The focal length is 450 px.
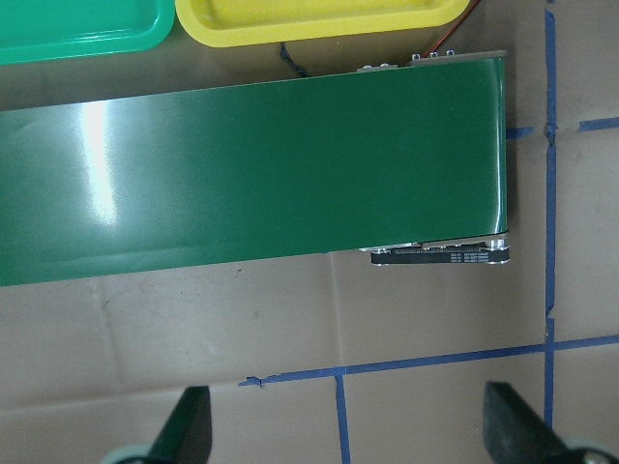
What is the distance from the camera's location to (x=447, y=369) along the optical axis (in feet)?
1.674

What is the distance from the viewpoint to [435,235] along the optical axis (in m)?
0.399

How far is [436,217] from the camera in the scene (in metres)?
0.396

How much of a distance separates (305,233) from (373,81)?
0.462 feet

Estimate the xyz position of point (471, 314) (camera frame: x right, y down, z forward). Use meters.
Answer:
(0.174, 0.095, 0.497)

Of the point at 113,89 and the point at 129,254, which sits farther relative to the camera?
the point at 113,89

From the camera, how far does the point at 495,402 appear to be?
0.136 metres

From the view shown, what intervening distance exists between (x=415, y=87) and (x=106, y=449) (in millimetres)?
518

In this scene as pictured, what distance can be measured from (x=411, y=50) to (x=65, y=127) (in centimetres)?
32.2

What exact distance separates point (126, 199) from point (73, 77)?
5.82 inches

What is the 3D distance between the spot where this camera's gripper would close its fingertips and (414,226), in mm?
257

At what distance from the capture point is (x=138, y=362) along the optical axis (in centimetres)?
49.6

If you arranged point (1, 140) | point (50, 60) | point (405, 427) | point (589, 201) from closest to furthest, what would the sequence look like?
point (1, 140) < point (50, 60) < point (589, 201) < point (405, 427)

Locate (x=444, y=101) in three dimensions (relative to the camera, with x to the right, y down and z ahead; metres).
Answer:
(0.109, -0.108, 0.376)

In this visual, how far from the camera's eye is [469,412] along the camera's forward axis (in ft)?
1.716

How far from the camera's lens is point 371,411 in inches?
20.41

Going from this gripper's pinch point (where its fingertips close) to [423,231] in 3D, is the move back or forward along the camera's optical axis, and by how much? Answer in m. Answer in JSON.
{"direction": "forward", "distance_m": 0.238}

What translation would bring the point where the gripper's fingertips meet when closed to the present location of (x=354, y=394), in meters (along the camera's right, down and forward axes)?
(0.034, 0.131, 0.353)

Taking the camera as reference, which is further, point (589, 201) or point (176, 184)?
point (589, 201)

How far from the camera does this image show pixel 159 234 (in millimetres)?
390

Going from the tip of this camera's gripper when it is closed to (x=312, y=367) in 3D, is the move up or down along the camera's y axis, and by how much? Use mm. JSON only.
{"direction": "down", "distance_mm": 97}

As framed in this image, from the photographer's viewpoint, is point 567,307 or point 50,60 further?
point 567,307

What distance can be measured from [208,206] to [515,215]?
317 mm

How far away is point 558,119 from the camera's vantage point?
45.5cm

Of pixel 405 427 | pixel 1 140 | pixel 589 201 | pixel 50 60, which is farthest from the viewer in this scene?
pixel 405 427

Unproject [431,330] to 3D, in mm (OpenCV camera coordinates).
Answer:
(130, 113, 500)

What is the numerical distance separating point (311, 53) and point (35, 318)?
0.404 m
